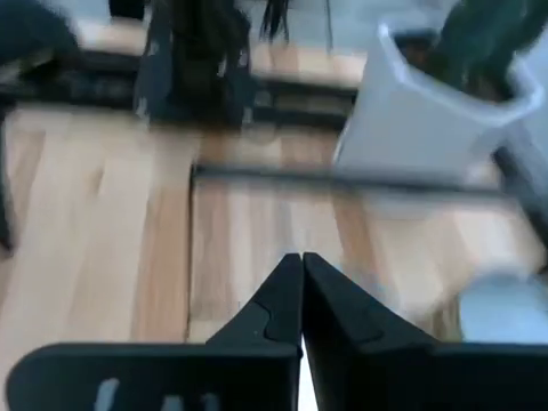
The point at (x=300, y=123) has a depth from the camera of 0.442 m.
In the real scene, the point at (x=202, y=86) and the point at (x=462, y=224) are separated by 0.309 m, point to point.
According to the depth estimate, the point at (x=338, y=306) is 0.073 m from the camera.
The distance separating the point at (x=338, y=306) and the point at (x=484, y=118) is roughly 0.272 m.
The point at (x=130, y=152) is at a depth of 0.375 m.
